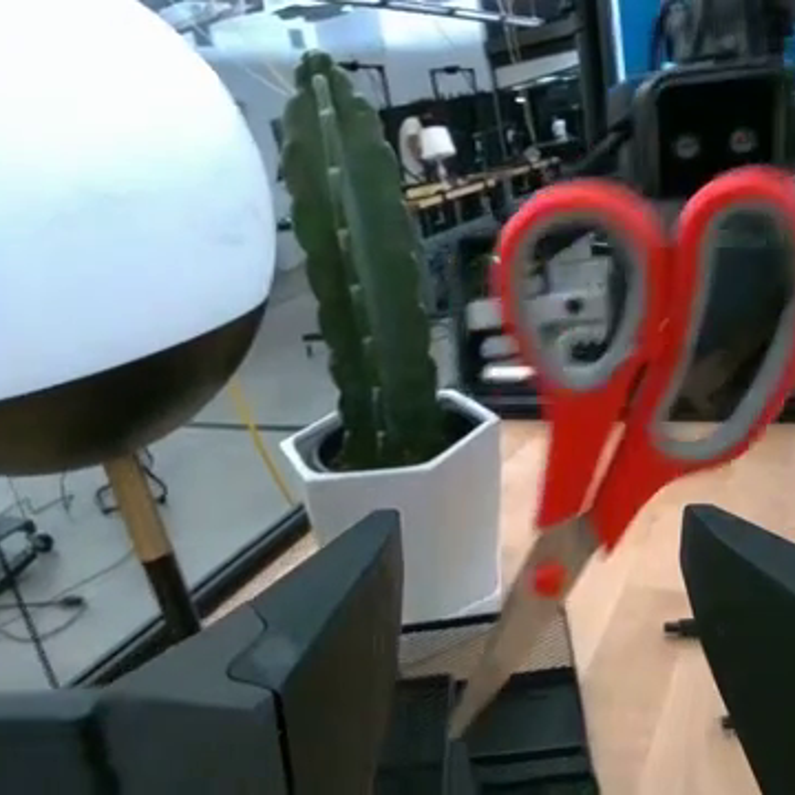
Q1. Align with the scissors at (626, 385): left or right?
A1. My answer: right.

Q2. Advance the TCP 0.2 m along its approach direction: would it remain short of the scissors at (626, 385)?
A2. no

